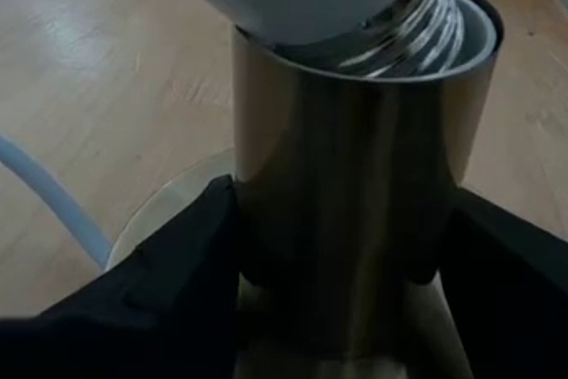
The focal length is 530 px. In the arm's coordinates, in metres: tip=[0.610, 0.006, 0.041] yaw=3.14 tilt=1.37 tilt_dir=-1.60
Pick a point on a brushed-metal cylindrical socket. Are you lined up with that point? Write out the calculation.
Brushed-metal cylindrical socket: pixel (363, 191)
Where the gripper would land if lowered straight down: (322, 305)
Offset right in the image: about -0.002 m
Offset up in the image: about -0.026 m (measured parallel to the ground, though from here the point appears above the landing spot)
Image right, in the arm's axes = (cos(yaw), sin(yaw)) = (cos(3.14), sin(3.14)) = (-1.000, 0.002)
Image up, in the arm's axes = (-sin(yaw), cos(yaw)) = (-0.002, -1.000)
Move = offset right * image right + offset up * image up = -0.002 * (-1.000, 0.002) + (-0.026) * (-0.002, -1.000) = (0.002, 0.026) m
Target = tip + move = (0.610, 0.006) + (0.002, 0.026) = (0.612, 0.032) m
Length of the move = sqrt(0.002^2 + 0.026^2) = 0.026 m
Lined up (within 0.02 m)? 0.026 >= 0.02, so no
